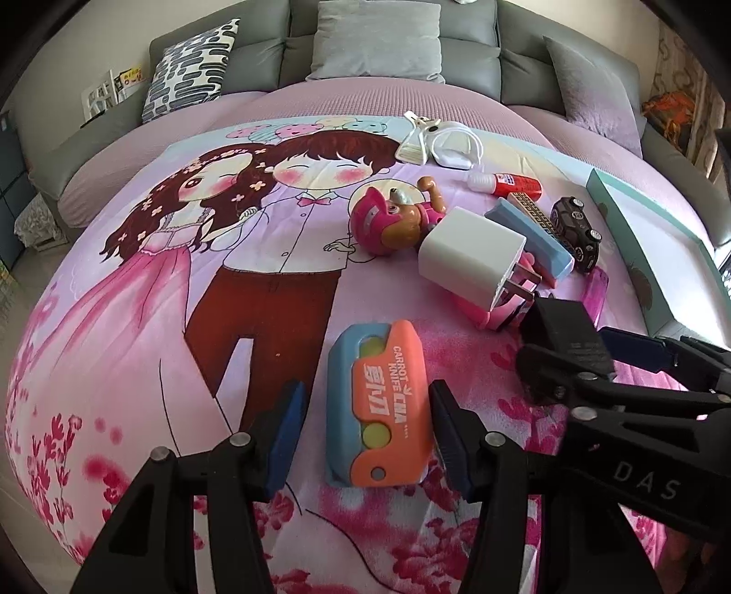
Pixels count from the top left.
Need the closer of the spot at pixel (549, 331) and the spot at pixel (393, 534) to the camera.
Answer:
spot at pixel (393, 534)
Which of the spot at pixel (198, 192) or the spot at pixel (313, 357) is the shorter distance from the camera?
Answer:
spot at pixel (313, 357)
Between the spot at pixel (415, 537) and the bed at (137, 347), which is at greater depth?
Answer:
bed at (137, 347)
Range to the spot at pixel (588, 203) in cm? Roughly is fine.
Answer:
23
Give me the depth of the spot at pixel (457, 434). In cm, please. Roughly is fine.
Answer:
8
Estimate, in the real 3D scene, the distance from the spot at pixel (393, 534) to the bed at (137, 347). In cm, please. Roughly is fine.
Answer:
17
